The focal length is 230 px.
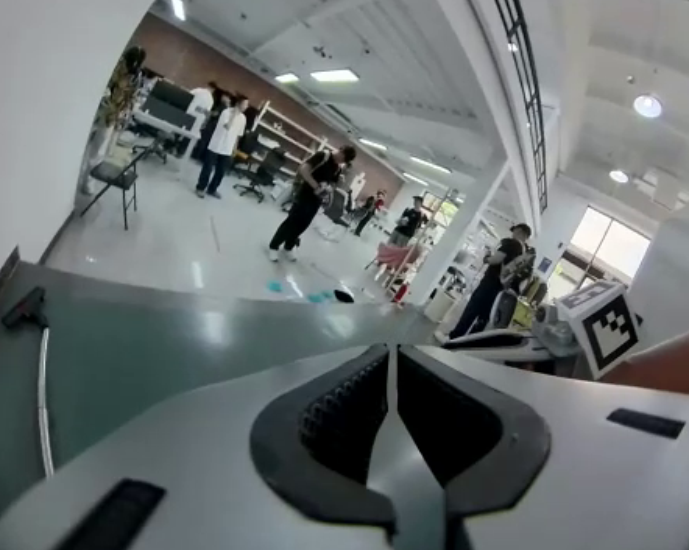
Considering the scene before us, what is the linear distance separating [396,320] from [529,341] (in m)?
2.376

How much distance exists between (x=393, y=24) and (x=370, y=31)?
0.420 meters

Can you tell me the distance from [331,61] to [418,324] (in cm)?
418.2

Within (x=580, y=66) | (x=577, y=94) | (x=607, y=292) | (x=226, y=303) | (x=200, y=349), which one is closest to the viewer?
(x=607, y=292)

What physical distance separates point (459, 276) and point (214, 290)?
3766 millimetres

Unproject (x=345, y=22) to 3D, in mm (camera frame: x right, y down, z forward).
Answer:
(-155, -2855, 1803)

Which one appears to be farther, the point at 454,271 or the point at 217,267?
the point at 454,271

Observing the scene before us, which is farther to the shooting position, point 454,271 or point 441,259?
point 454,271

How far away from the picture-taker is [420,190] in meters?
5.221

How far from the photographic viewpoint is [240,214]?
373.6 cm

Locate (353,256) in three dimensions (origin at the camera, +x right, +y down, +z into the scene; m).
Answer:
(0.171, -0.383, 4.924)

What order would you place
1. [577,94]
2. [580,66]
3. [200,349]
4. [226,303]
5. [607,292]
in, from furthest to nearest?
[577,94] > [580,66] > [226,303] > [200,349] > [607,292]

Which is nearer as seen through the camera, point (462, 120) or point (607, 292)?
point (607, 292)

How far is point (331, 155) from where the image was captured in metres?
2.618

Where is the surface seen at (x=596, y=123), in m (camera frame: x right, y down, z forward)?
(6.161, -3.570, 2.976)

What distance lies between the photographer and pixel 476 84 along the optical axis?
1448mm

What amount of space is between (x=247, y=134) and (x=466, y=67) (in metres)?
5.203

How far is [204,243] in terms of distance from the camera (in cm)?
249.5

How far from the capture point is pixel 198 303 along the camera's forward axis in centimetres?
136.9

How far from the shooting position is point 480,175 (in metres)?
2.652

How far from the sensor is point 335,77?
103.78 inches

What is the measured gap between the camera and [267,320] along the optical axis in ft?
5.183

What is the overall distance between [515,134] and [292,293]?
3367 mm
